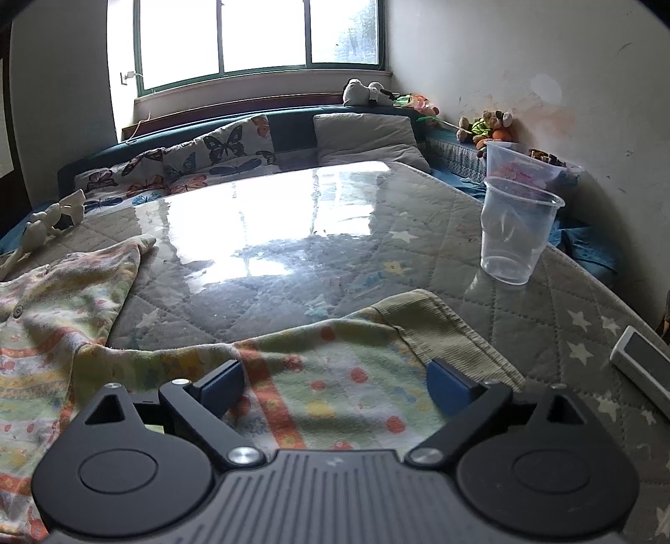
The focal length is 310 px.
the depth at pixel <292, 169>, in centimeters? 163.2cm.
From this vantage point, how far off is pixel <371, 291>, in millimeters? It's about 227mm away.
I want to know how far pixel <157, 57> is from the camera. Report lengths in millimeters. I'd estimate 1636mm.
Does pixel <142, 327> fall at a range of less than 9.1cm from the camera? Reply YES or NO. NO
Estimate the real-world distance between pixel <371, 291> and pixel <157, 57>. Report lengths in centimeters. approx 271.7cm
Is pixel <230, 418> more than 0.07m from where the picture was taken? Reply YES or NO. YES
